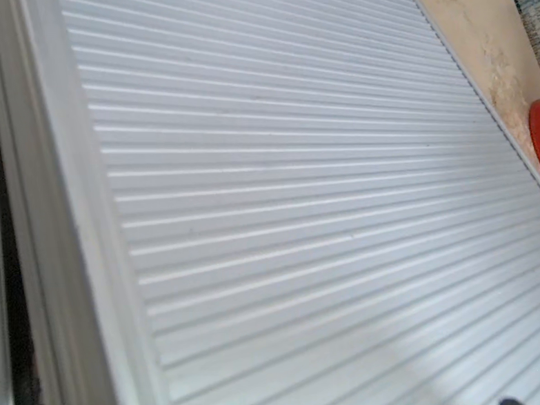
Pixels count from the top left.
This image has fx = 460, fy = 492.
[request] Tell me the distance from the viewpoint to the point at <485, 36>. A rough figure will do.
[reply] I'd estimate 0.43 metres.
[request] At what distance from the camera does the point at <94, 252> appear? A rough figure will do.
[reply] Roughly 0.08 metres from the viewpoint.
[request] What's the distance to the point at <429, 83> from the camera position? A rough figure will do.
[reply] Somewhere near 0.19 metres.
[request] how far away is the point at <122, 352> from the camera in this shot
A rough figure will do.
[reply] Roughly 0.07 metres.
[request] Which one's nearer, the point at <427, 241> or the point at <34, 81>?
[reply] It looks like the point at <34, 81> is nearer.
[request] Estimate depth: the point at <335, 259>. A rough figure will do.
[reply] About 0.11 metres.
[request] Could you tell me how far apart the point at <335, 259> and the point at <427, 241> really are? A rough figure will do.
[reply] Straight line: 0.04 metres.
